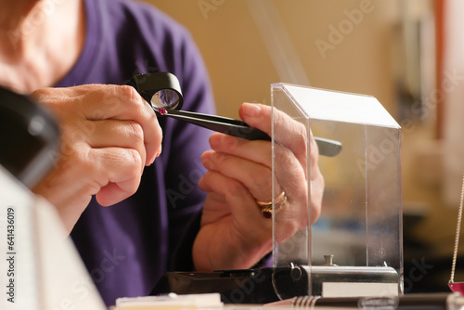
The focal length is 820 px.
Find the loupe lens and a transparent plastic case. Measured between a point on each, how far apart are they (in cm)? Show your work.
Loupe lens: at (165, 98), depth ≈ 57.7 cm
Transparent plastic case: at (345, 195), depth ≈ 57.1 cm
Offset across the image ≈ 14.3 cm
Depth offset = 57.7 - 57.1 = 0.6 cm
Distance = √(offset across the image² + depth offset²) = √(14.3² + 0.6²) = 14.3 cm
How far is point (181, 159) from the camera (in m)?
0.840
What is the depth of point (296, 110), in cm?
54.8
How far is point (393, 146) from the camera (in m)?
0.590
